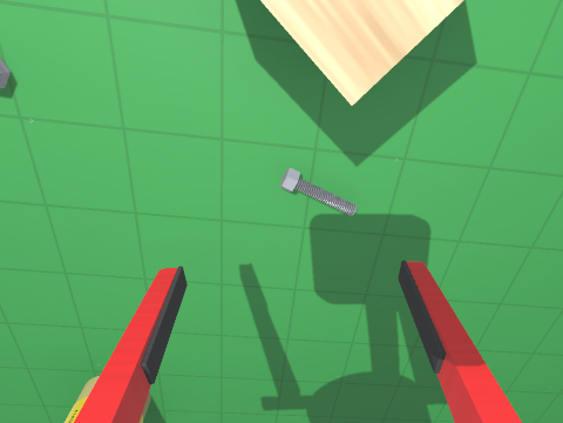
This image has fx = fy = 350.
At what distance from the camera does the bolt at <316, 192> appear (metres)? 0.159m
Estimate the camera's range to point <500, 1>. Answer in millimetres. 127mm
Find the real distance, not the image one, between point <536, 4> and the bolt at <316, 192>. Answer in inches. 4.3in
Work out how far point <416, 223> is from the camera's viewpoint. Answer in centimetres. 17.4cm
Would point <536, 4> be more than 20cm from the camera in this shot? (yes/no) no
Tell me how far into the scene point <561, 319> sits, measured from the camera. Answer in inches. 8.1in
